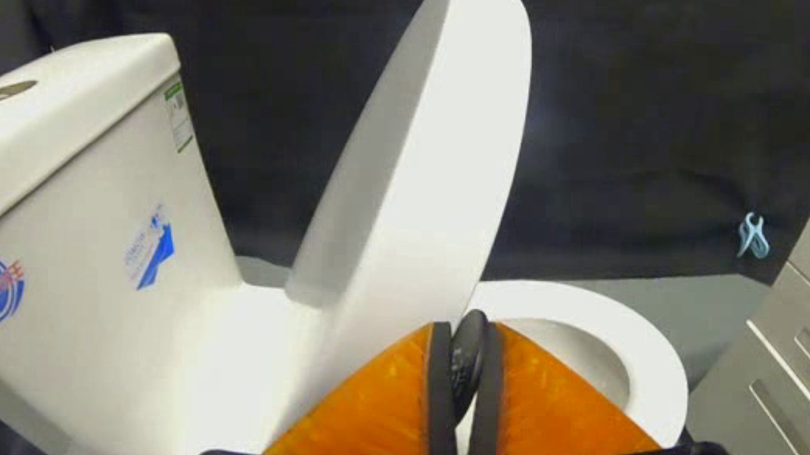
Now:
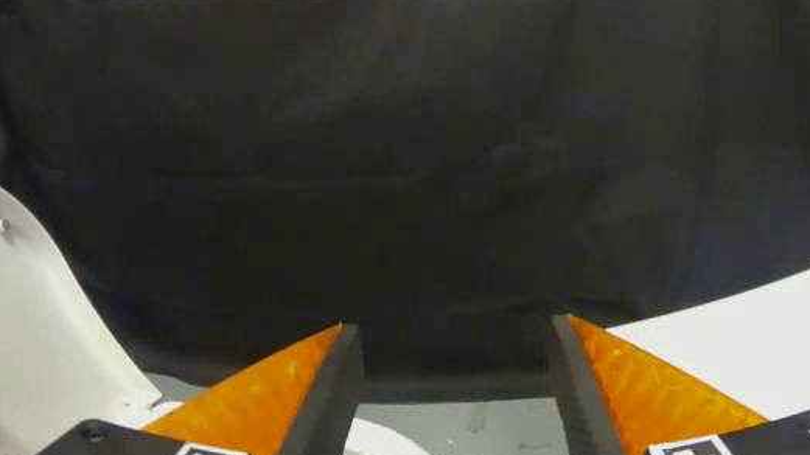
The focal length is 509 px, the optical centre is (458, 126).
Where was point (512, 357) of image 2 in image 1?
[620, 236]
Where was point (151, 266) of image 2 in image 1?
[263, 121]
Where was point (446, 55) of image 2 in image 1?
out of view
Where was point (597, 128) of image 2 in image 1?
[739, 5]
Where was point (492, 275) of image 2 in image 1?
[624, 140]
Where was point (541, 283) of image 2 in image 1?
[664, 153]
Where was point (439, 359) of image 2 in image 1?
[556, 227]
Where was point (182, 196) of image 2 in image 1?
[315, 40]
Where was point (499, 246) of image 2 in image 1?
[637, 110]
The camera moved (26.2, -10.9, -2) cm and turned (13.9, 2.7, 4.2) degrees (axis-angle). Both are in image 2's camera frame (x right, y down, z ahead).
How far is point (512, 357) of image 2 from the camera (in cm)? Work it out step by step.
Same point in image 1: (620, 236)
Lens distortion: too large to triangulate
Depth ≈ 116.8 cm
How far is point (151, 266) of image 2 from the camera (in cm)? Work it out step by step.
Same point in image 1: (263, 121)
Lens distortion: too large to triangulate
Depth ≈ 98.5 cm
